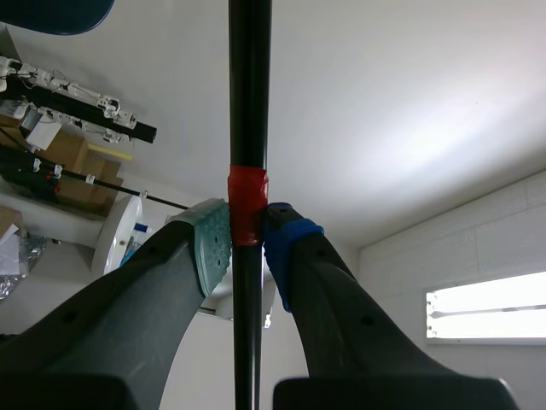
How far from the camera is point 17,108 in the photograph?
1.666 metres

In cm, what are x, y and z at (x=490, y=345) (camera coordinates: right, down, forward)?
(102.5, 68.6, 158.4)

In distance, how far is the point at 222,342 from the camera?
2.401 meters

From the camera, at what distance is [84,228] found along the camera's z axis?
6.893ft

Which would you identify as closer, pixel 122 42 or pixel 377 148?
pixel 122 42

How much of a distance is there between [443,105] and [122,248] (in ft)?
6.596

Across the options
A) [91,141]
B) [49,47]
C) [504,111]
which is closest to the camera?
[504,111]

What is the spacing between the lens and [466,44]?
3.636ft

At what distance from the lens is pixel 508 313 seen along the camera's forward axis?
5.064 feet

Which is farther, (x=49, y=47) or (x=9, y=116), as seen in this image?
(x=9, y=116)

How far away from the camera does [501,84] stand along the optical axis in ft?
4.004

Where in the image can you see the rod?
(249, 103)

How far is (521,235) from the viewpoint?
160.4 centimetres

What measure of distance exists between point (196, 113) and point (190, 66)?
0.312 m

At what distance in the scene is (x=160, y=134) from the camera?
194.9cm

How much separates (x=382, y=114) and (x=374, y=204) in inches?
34.04

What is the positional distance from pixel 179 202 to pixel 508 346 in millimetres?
2266

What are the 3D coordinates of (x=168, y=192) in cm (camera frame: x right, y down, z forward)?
(-86.9, -8.3, 264.4)
